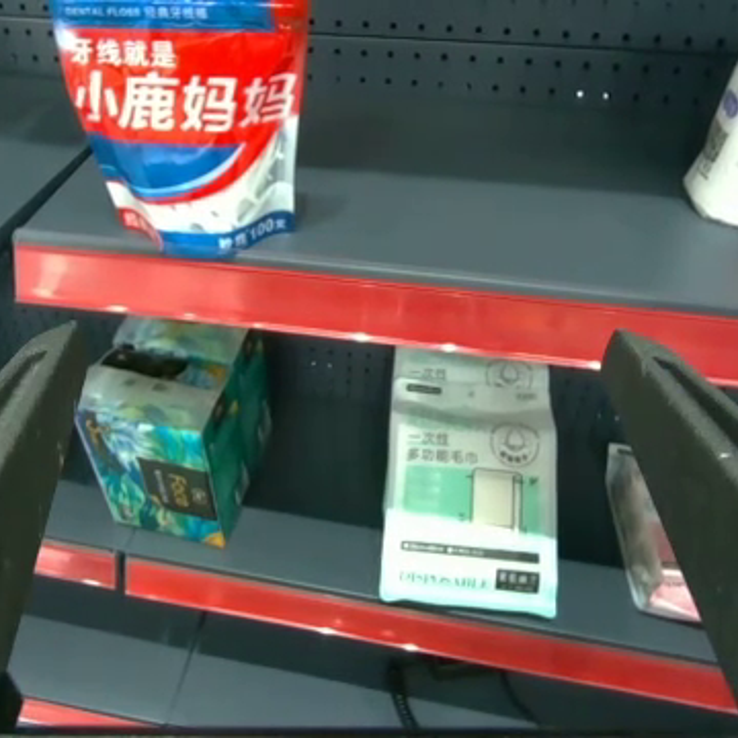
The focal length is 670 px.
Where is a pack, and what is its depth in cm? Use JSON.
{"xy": [183, 68], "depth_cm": 38.2}
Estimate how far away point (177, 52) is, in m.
0.378
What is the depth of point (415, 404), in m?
0.760
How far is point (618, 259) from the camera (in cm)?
42.7
